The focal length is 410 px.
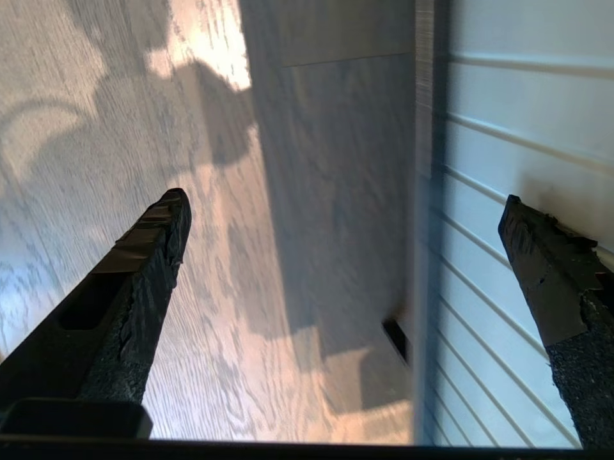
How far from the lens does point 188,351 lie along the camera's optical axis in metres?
0.491

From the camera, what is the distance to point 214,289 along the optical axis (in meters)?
0.465

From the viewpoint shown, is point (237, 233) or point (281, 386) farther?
point (281, 386)

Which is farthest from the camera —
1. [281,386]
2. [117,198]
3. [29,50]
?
[281,386]

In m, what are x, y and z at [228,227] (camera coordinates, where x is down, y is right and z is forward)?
(-0.002, -0.084, 0.439)

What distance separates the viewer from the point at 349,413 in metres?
0.598

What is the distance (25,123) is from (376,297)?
41.2cm

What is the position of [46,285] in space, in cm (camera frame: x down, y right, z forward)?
(5.7, -26.6, 42.0)

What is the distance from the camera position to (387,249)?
1.627 ft

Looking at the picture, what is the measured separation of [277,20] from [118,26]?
13.6 centimetres

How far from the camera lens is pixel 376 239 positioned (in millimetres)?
487

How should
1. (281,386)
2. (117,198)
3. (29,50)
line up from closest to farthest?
(29,50) → (117,198) → (281,386)

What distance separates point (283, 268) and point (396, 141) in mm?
189

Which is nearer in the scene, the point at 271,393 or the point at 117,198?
the point at 117,198

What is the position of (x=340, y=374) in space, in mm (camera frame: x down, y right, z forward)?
(199, 46, 563)

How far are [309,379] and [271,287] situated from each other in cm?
15.8

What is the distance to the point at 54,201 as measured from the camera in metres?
0.390

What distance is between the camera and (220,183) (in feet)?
1.374

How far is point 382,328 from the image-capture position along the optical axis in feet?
1.788

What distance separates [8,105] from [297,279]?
12.70 inches

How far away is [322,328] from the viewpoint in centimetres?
52.3

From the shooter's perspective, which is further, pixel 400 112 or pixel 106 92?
pixel 400 112

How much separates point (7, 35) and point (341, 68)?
28.4 centimetres
